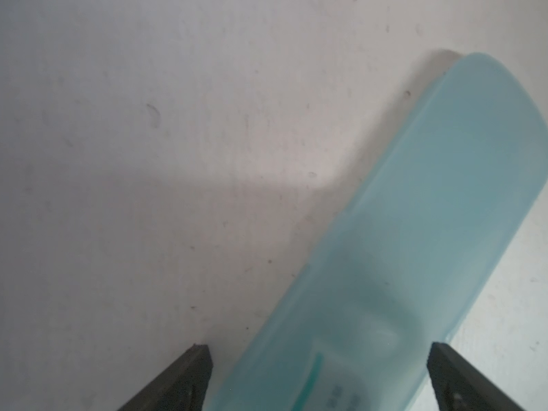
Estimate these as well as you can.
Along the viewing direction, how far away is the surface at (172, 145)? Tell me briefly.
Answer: Roughly 4.0 inches from the viewpoint.
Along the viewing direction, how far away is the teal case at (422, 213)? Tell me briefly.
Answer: Roughly 4.3 inches from the viewpoint.
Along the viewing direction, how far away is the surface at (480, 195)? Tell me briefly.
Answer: Roughly 4.4 inches from the viewpoint.
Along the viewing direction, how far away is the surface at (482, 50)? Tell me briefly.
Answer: Roughly 4.5 inches from the viewpoint.
